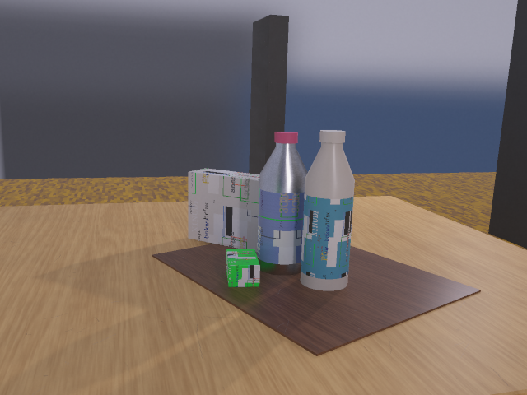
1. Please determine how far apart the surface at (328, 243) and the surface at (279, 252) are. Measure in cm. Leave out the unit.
8
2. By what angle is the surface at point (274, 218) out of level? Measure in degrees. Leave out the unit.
90
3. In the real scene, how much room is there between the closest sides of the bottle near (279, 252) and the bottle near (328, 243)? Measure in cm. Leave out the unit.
1
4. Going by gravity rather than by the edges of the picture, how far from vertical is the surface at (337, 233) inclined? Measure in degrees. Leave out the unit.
0
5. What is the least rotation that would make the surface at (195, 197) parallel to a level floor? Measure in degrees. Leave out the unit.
90
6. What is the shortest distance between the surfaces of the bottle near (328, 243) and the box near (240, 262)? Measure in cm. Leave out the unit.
5
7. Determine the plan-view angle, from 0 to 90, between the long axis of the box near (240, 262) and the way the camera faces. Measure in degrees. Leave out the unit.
7
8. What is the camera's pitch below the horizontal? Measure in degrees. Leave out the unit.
12
